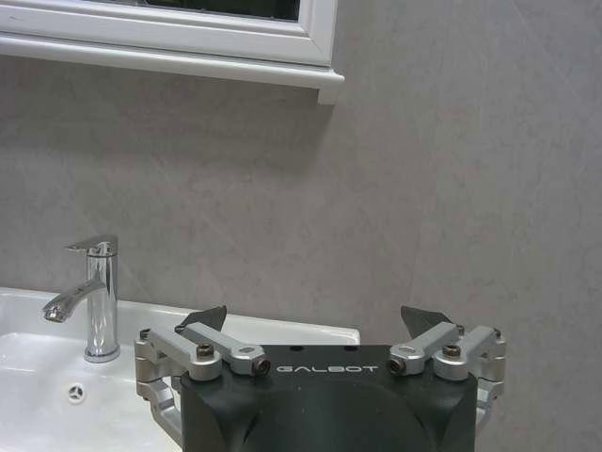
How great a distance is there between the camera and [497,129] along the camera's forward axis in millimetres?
593

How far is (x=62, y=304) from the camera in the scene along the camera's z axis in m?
0.456

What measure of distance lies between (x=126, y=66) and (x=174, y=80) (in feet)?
0.351

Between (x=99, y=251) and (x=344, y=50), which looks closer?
(x=99, y=251)

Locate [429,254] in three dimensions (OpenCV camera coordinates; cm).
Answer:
(22.4, 4.4, 61.9)

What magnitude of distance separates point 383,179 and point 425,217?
95 mm

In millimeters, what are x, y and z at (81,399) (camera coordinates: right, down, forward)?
(-305, 242, 515)

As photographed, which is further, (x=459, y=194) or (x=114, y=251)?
(x=459, y=194)

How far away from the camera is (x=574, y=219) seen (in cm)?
60.6

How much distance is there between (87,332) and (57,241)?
17.6 cm

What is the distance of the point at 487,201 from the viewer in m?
0.606

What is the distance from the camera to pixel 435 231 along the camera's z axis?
2.015 feet

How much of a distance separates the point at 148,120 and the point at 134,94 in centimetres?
4.6

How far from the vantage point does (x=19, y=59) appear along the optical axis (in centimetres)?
59.3

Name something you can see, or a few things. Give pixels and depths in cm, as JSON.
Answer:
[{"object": "tap", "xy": [95, 301], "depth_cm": 54.5}]

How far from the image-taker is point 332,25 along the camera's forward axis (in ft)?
1.546

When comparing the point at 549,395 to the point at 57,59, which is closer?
the point at 57,59

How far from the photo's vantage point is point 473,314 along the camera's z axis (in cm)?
62.8
